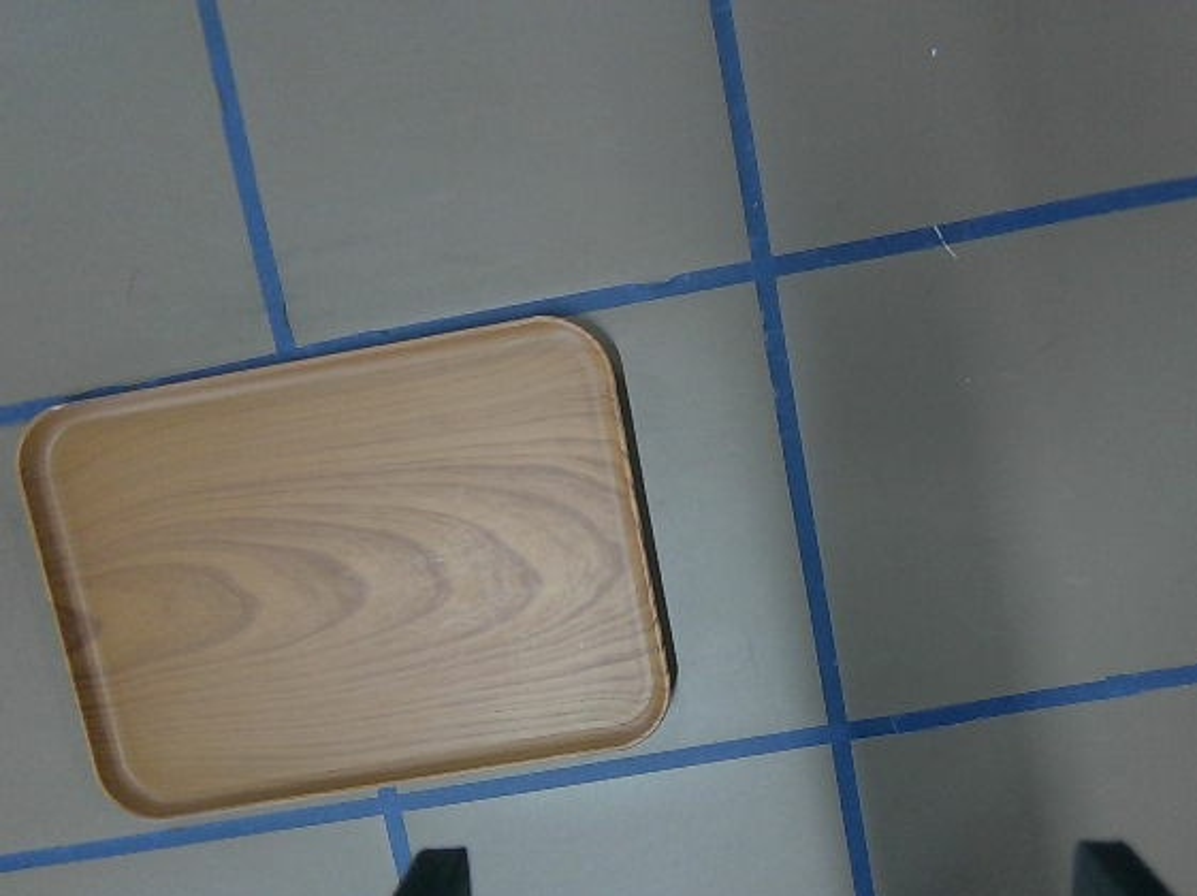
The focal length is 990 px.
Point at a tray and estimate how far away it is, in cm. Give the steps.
Pixel: (348, 570)
Opposite edges: (61, 625), (640, 521)
Apparent size = sqrt((640 - 61)^2 + (625 - 521)^2) = 588 px
Physical size ≈ 30.9 cm
Depth = focal length * physical size / apparent size = 990 * 30.9 / 588 = 52.0 cm
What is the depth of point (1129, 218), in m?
0.473
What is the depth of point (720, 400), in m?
0.491
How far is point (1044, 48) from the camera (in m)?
0.463
